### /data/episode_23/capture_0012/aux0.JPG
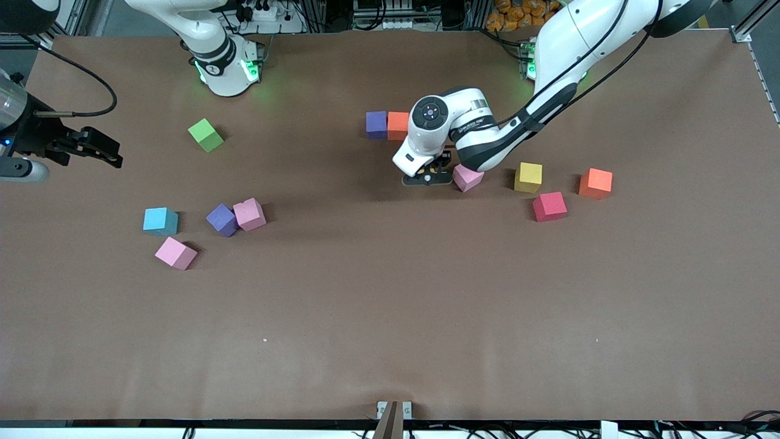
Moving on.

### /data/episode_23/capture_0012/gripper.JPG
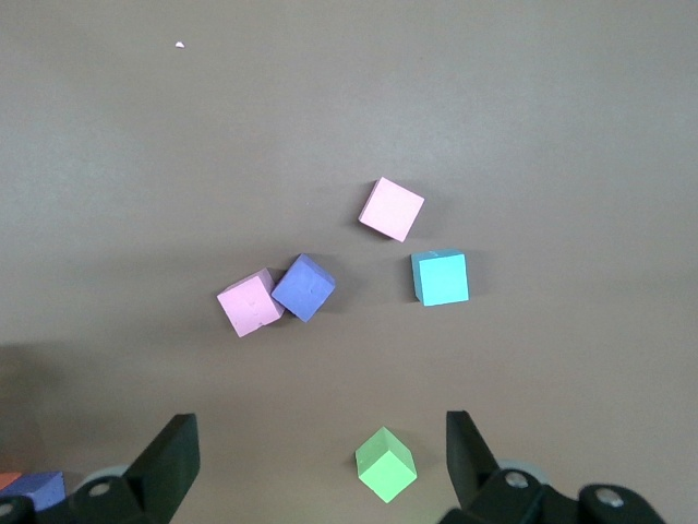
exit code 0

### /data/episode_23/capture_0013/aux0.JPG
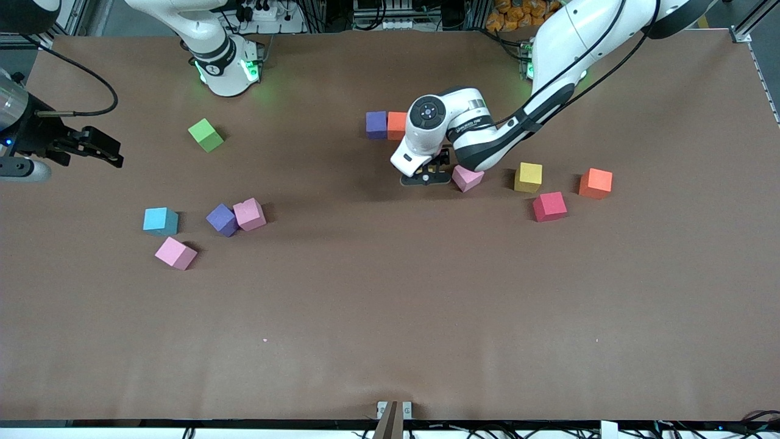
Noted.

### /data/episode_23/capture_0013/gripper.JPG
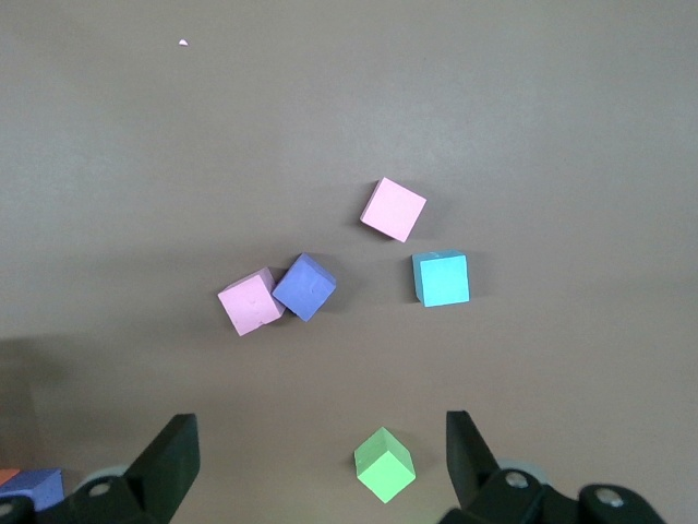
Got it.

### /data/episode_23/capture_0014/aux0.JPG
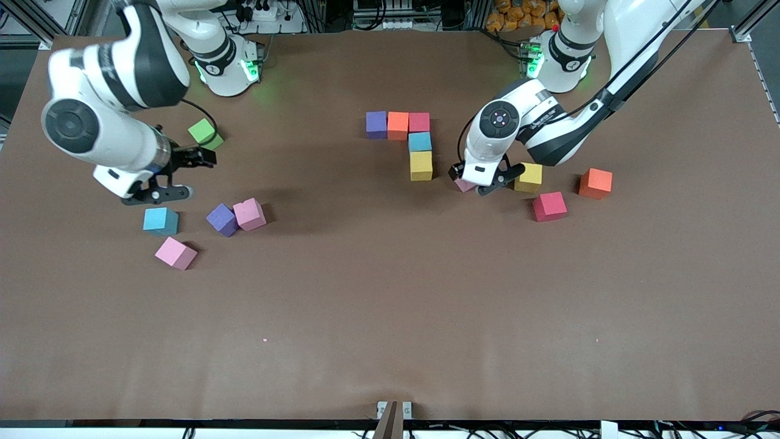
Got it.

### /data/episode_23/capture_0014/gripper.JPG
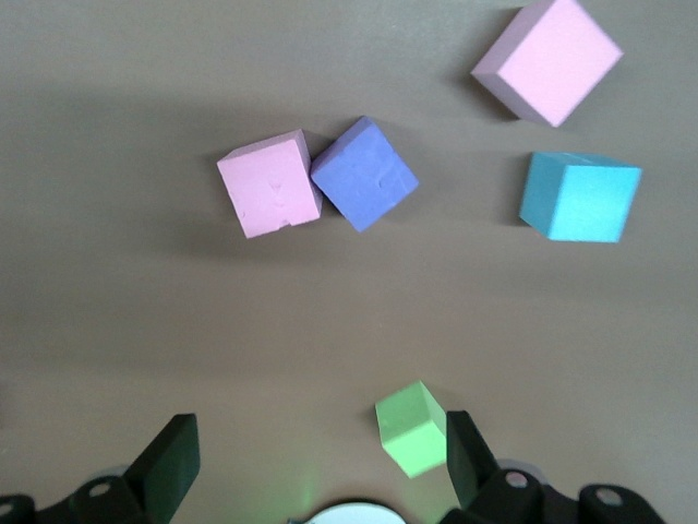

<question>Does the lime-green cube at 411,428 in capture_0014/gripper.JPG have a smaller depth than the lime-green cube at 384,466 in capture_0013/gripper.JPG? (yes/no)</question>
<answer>Yes</answer>
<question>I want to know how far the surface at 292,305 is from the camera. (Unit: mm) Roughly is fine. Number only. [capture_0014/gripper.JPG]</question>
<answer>422</answer>
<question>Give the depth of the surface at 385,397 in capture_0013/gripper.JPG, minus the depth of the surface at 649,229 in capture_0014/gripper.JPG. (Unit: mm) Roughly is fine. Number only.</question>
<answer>224</answer>
